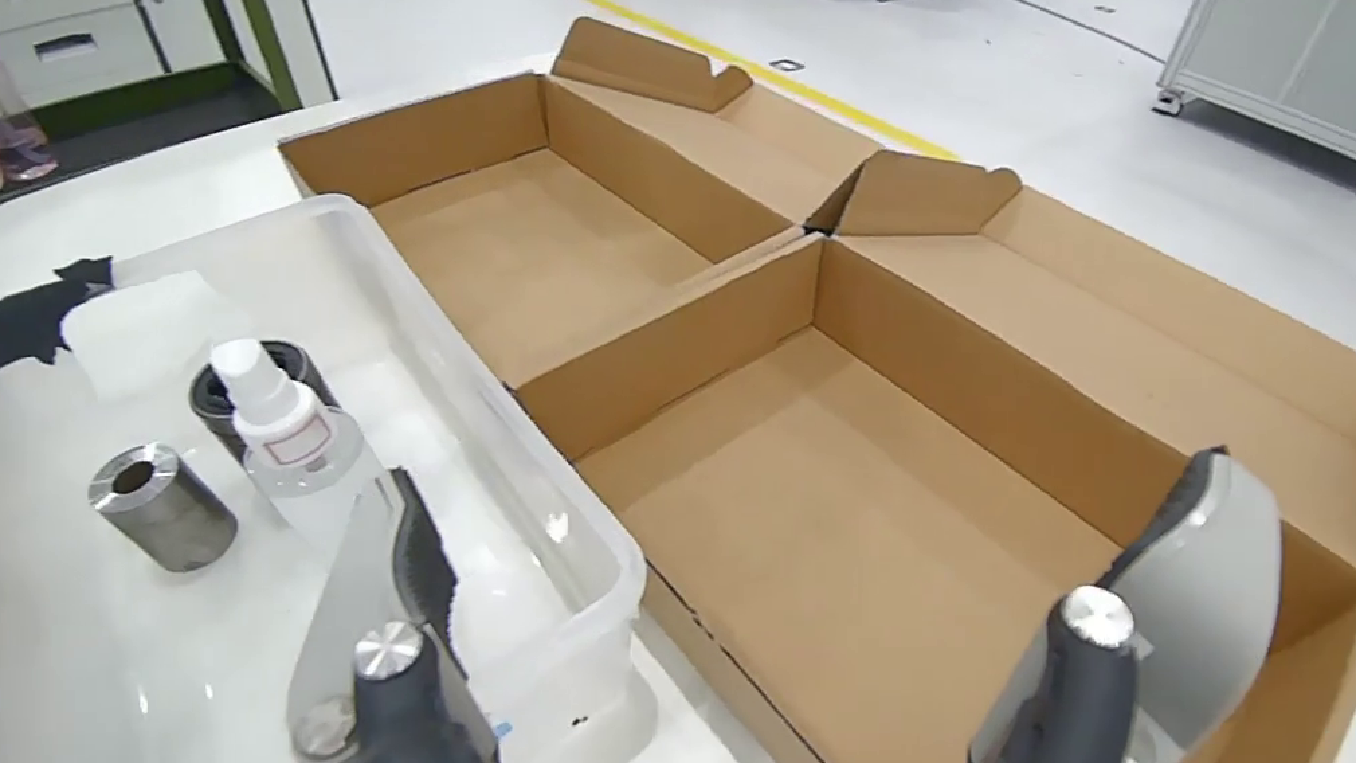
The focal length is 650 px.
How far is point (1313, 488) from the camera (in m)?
0.312
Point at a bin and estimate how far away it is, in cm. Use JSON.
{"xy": [474, 375], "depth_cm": 26.2}
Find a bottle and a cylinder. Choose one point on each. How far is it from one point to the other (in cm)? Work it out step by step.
Bottle: at (292, 429), depth ≈ 21.9 cm
Cylinder: at (163, 505), depth ≈ 27.4 cm
Difference across the image ≈ 10.9 cm
Depth difference = 27.4 − 21.9 = 5.5 cm
Total distance = √(difference across the image² + depth difference²) = √(10.9² + 5.5²) = 12.2 cm
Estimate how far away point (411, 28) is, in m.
2.473
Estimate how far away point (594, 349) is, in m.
0.320
